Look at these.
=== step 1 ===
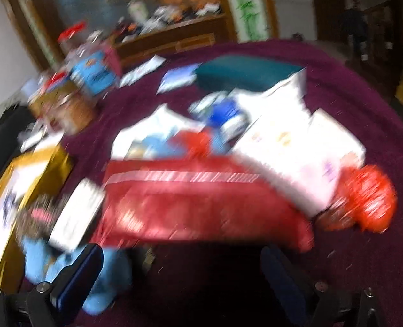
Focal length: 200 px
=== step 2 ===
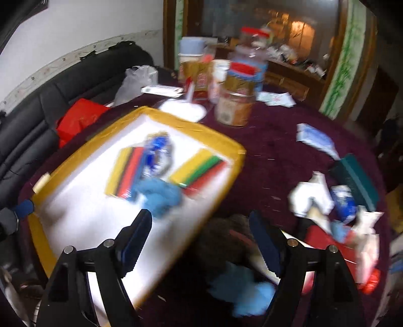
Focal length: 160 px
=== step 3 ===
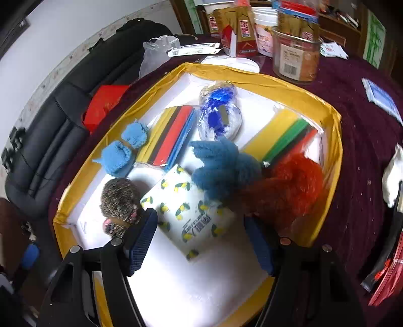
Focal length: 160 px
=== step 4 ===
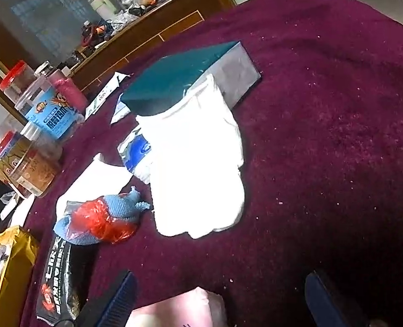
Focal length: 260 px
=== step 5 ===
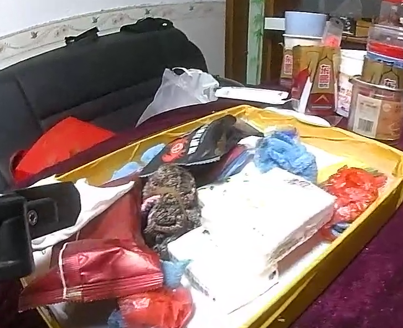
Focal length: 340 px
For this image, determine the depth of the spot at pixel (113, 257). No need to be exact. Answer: ~7 inches
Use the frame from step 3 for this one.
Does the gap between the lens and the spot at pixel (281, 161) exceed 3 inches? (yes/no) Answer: yes
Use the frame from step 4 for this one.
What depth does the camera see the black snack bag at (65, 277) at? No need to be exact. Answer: ~7 inches
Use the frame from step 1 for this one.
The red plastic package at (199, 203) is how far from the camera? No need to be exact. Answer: ~5 inches
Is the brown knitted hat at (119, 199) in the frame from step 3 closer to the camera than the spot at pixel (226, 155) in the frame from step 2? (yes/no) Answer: yes
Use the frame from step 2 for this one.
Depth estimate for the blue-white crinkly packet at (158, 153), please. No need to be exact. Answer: ~9 inches
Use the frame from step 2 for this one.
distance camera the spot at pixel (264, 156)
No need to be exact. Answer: ~11 inches
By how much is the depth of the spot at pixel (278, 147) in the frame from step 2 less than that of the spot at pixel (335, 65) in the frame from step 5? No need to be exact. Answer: 8 inches
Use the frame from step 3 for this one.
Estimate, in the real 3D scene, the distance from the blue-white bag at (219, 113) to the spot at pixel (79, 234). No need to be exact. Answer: ~10 inches
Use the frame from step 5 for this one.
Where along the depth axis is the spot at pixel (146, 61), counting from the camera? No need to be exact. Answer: ~56 inches
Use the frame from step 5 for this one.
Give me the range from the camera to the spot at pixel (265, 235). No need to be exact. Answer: ~7 inches
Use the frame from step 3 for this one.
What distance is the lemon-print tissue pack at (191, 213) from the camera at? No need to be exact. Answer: ~5 inches
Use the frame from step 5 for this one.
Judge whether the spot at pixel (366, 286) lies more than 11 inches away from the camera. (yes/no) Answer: no
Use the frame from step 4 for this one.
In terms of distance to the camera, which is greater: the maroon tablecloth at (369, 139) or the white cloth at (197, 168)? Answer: the white cloth
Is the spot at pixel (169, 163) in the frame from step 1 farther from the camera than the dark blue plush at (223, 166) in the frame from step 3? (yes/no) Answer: yes
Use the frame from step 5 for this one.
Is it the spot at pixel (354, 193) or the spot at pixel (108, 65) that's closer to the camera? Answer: the spot at pixel (354, 193)
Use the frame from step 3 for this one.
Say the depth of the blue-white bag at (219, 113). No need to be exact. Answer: ~6 inches
